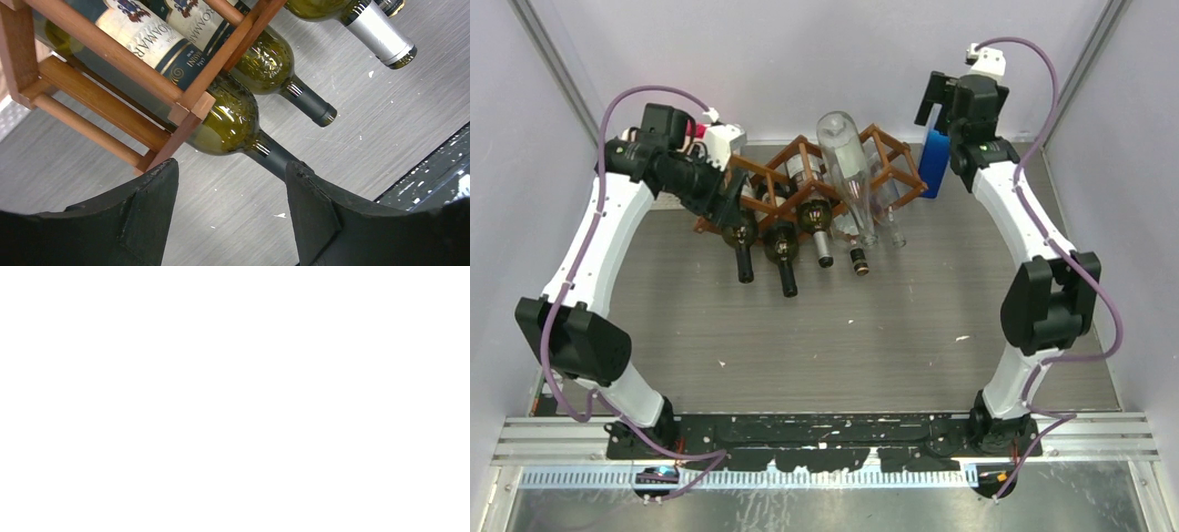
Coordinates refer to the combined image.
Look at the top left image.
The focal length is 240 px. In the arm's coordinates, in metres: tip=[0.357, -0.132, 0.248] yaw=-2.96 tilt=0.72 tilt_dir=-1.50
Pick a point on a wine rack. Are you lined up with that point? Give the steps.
Wine rack: at (106, 52)
Where the gripper would land, going straight down: (225, 145)
Offset right in the image ≈ -0.068 m
Offset up in the image ≈ 0.064 m
Image right, in the arm's axes = (cos(yaw), sin(yaw)) = (cos(-2.96), sin(-2.96)) = (-0.984, -0.181)
Image up, in the arm's axes = (-sin(yaw), cos(yaw)) = (0.181, -0.984)
Move = offset right × image right + offset up × image up = -0.068 × (-0.984, -0.181) + 0.064 × (0.181, -0.984) = (0.078, -0.051) m
New position = tip + move = (0.357, -0.132) + (0.078, -0.051) = (0.435, -0.183) m
Length of the move = √(0.078² + (-0.051)²) = 0.093 m
Lined up (within 0.02 m)? 0.093 ≥ 0.02, so no
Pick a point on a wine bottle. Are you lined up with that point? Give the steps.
Wine bottle: at (230, 118)
Where the gripper would land, going straight down: (225, 145)
Offset right in the image ≈ 0.003 m
Offset up in the image ≈ 0.023 m
Image right, in the arm's axes = (cos(yaw), sin(yaw)) = (cos(-2.96), sin(-2.96)) = (-0.984, -0.181)
Image up, in the arm's axes = (-sin(yaw), cos(yaw)) = (0.181, -0.984)
Move = offset right × image right + offset up × image up = 0.003 × (-0.984, -0.181) + 0.023 × (0.181, -0.984) = (0.001, -0.023) m
New position = tip + move = (0.357, -0.132) + (0.001, -0.023) = (0.358, -0.155) m
Length of the move = √(0.001² + (-0.023)²) = 0.023 m
Lined up (within 0.02 m)? 0.023 ≥ 0.02, so no
